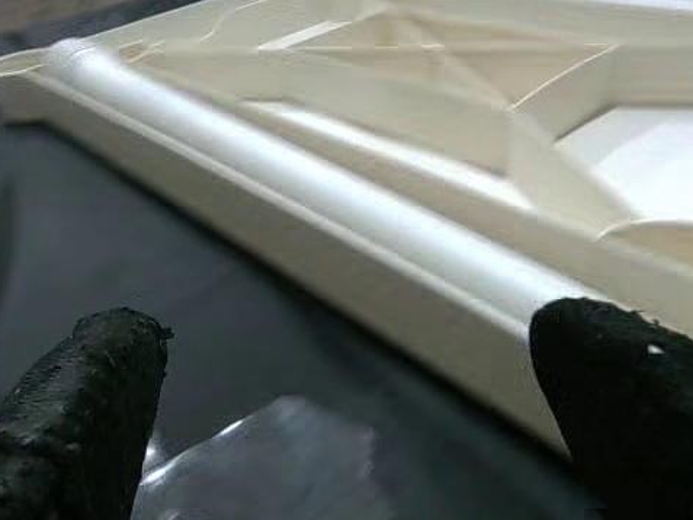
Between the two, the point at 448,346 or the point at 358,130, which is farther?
the point at 358,130

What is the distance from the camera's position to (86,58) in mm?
363

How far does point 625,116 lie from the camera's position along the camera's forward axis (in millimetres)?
326

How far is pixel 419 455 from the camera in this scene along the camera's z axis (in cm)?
17.1

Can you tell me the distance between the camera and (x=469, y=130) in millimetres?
289

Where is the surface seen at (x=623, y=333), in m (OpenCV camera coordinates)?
(0.037, 0.010, 0.080)

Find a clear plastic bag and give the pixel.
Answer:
(254,501)

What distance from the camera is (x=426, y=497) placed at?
161 millimetres

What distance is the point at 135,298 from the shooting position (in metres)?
0.240

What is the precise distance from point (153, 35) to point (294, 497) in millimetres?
363

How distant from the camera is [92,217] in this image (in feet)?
0.968

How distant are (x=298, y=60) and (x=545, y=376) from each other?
0.995 feet

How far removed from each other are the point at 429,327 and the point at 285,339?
5.5 cm

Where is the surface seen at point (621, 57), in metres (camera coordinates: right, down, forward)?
(0.143, -0.106, 0.319)

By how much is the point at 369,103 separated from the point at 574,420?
0.269m

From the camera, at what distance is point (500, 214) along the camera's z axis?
0.651ft

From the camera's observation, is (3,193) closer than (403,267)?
No
